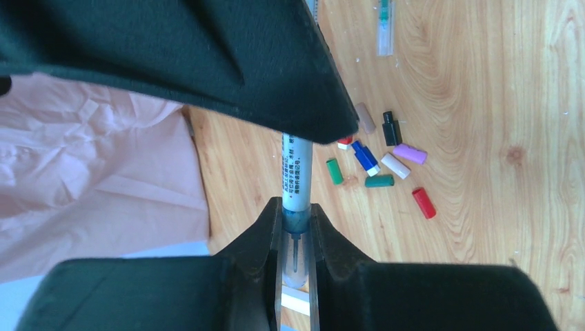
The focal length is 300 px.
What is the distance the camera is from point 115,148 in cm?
42.0

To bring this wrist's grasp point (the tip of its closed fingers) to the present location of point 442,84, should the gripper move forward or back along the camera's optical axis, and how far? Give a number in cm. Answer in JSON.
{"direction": "forward", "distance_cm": 10.6}

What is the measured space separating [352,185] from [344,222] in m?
0.06

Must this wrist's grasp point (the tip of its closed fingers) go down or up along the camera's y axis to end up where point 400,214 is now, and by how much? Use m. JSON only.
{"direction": "down", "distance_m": 0.033}

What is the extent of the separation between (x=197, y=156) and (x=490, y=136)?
457mm

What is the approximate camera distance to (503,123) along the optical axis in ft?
0.78

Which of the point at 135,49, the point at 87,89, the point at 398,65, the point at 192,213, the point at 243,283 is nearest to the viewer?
the point at 243,283

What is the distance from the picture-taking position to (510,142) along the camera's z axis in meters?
0.24

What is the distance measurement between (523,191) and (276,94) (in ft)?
0.86

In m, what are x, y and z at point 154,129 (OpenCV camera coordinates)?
(-0.229, -0.062, 0.473)

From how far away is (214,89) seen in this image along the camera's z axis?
0.08 metres

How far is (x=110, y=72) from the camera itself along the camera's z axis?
0.07 m

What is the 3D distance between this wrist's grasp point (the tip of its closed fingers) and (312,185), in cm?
25.0

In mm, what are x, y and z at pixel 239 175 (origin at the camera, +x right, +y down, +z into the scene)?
(-96, 11, 493)

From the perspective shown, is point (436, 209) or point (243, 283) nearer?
point (243, 283)

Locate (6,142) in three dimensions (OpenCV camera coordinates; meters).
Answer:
(-0.276, -0.025, 0.280)

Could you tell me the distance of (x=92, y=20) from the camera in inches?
2.65

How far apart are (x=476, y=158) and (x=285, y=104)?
0.796 ft

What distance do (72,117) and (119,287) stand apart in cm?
36.2

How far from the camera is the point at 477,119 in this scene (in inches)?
9.83

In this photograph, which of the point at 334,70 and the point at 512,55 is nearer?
the point at 334,70

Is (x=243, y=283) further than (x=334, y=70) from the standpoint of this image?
No

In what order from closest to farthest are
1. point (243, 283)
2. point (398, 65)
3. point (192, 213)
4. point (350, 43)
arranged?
1. point (243, 283)
2. point (398, 65)
3. point (350, 43)
4. point (192, 213)

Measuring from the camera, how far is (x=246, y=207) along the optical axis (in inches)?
20.41

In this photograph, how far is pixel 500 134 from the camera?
9.57 inches

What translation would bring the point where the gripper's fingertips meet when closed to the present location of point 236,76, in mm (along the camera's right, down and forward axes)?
(-15, -42, -73)

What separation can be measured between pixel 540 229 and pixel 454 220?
67mm
